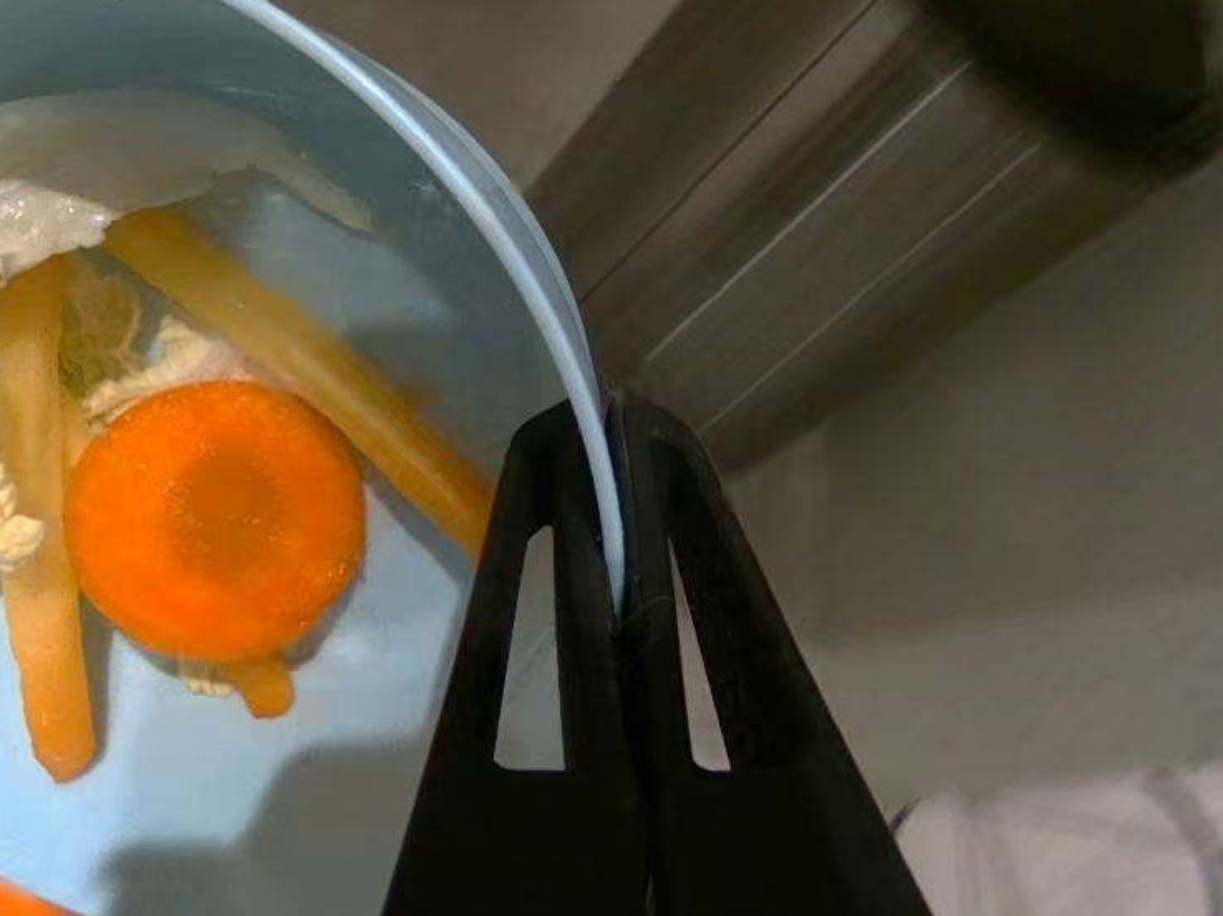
Question: Is the carrot slice less wide than 25 millimetres? Format: JSON
Answer: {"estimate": false}

Question: quick one: in the image, would the pale blue dish located at (219,838) go down or up to get to the carrot slice? Format: JSON
Answer: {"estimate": "up"}

Question: Please say which way the carrot slice must be moved horizontally for it to be centred in this photo. Format: JSON
Answer: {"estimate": "right"}

